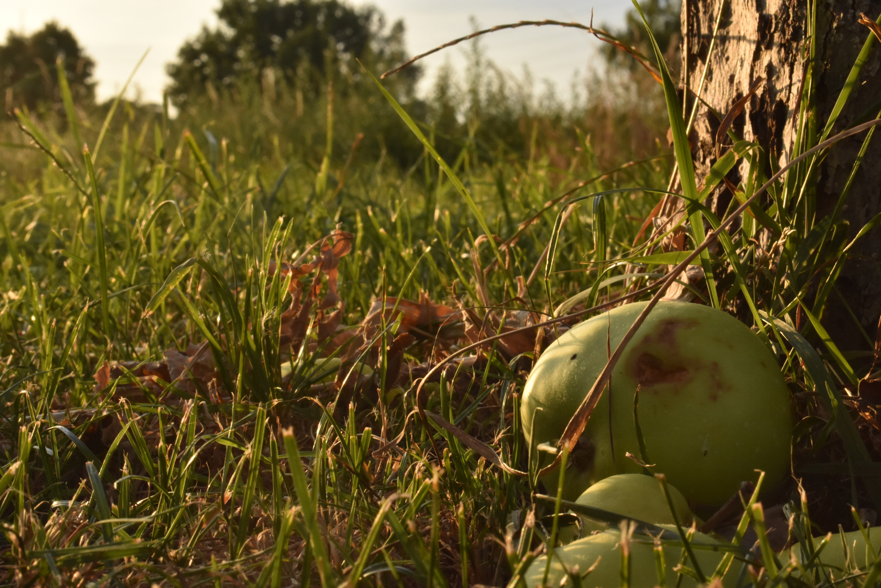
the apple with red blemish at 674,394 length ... 7.3 cm.
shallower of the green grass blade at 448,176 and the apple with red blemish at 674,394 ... The apple with red blemish.
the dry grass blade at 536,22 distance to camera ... 31.1 cm.
